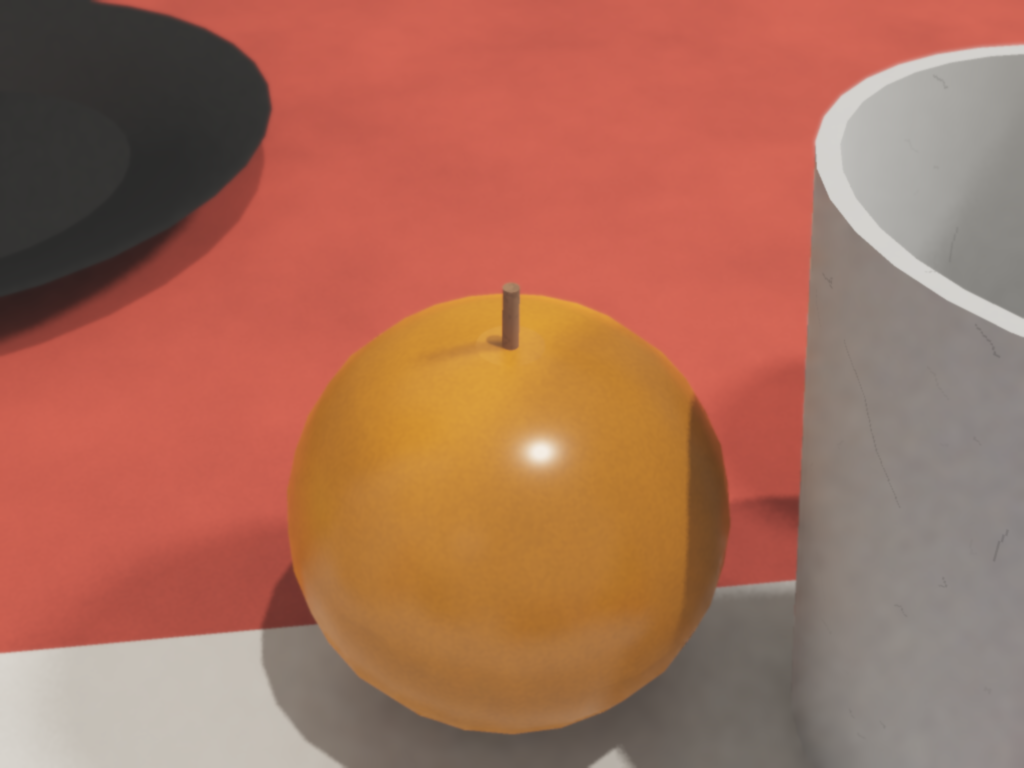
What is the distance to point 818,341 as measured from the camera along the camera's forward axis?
15.2 centimetres

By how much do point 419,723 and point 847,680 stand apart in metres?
0.072

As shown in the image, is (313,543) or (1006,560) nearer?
(1006,560)

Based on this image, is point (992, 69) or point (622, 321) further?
point (622, 321)

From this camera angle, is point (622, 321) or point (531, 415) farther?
point (622, 321)

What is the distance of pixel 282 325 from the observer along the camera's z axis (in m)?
0.296

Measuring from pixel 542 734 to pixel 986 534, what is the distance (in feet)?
0.302

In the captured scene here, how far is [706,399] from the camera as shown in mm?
275

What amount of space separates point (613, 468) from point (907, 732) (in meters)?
0.055

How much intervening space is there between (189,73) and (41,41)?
0.063 metres

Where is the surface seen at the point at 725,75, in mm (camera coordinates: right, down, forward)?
(74, -107, 416)

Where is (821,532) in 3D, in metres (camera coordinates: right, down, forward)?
(0.043, 0.021, 0.166)

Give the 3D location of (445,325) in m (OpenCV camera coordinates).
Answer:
(-0.010, -0.009, 0.183)

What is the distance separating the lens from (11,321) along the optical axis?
296 mm

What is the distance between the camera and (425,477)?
164 millimetres

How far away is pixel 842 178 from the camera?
0.141 meters

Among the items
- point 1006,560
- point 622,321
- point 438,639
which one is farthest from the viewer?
point 622,321

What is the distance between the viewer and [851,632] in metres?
0.166

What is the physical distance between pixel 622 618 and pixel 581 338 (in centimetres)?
4.2

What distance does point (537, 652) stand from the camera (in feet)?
0.543

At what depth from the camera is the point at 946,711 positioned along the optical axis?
0.518 feet

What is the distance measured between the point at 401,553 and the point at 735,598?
3.35 inches

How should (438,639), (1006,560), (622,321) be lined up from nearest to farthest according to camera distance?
1. (1006,560)
2. (438,639)
3. (622,321)
